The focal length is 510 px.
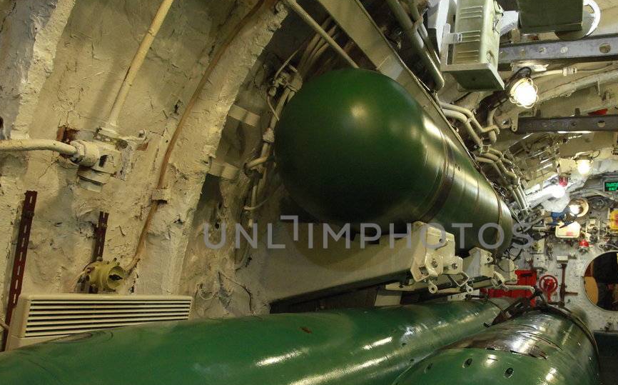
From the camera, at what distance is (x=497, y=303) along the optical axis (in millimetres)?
5400

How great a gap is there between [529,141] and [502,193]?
1136 millimetres

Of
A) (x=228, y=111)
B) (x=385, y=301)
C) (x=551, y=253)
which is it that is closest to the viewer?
(x=228, y=111)

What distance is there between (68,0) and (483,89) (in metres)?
3.88

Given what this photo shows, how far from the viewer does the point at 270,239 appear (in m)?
3.90

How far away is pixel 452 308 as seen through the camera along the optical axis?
3.99 meters

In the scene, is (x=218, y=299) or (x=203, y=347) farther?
(x=218, y=299)

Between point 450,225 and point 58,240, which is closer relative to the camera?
point 58,240

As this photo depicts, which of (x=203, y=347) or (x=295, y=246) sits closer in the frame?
(x=203, y=347)

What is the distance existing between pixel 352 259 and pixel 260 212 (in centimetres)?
78

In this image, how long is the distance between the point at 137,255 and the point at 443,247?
2.39 metres

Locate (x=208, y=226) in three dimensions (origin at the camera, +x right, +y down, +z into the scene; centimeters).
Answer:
(-64, 23, 339)

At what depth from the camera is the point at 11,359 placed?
1.44 metres

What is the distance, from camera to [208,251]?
11.2 feet

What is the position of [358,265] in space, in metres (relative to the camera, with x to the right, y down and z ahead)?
(0.38, 0.54, 3.68)

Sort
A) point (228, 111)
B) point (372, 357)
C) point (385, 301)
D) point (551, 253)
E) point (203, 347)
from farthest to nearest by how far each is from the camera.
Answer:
point (551, 253), point (385, 301), point (228, 111), point (372, 357), point (203, 347)

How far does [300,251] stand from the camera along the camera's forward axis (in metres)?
3.81

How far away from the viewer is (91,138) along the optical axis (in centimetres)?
239

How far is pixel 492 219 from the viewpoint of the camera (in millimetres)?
5569

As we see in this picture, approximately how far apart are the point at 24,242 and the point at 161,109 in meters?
1.00

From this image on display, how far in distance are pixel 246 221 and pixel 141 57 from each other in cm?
150

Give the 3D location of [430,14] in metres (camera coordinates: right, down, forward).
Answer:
(1.22, -1.73, 5.01)

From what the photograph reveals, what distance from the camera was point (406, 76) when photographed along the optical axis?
4368 mm
